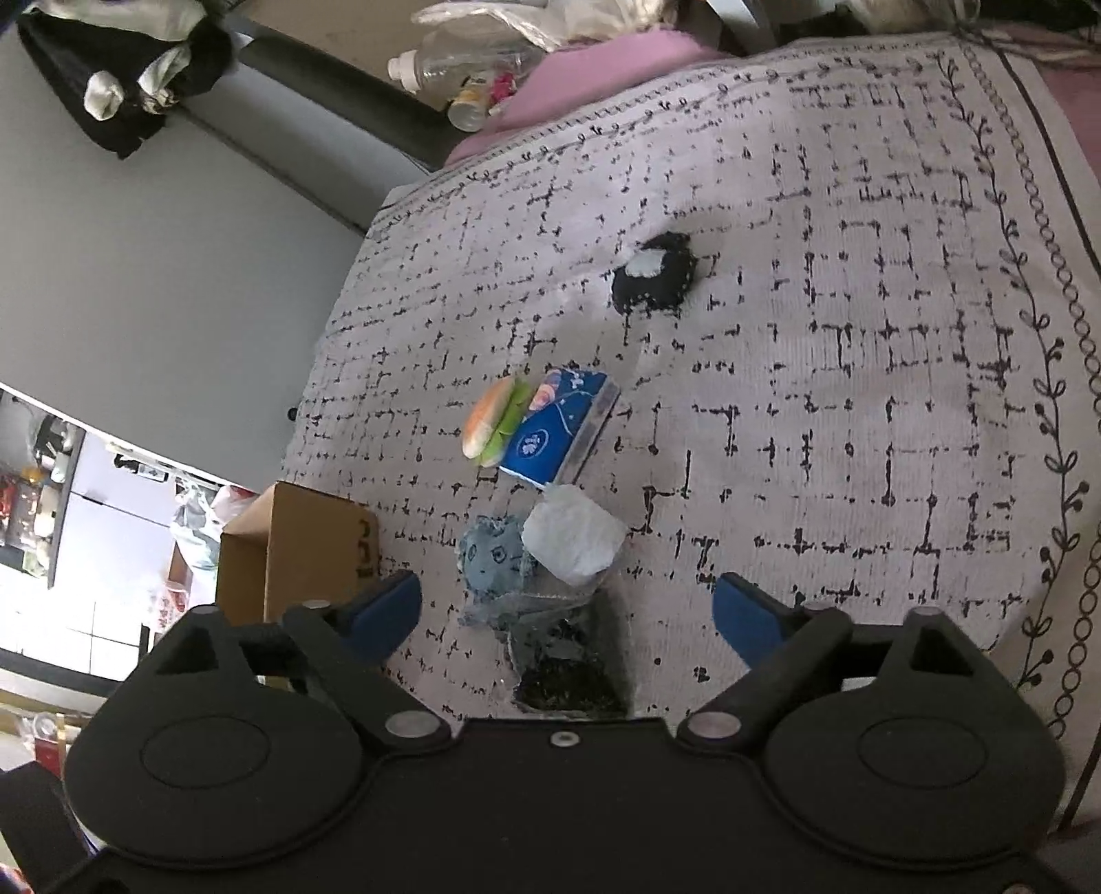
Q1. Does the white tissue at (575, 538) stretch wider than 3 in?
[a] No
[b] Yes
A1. [a]

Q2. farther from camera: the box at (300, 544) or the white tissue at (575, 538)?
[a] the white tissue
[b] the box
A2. [b]

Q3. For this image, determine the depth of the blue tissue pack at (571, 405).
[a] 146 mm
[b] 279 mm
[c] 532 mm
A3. [b]

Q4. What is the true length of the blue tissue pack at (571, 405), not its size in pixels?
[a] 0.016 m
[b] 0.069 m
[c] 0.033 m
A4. [b]

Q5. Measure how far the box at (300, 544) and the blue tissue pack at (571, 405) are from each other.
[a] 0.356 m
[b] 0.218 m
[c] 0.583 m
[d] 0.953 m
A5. [b]

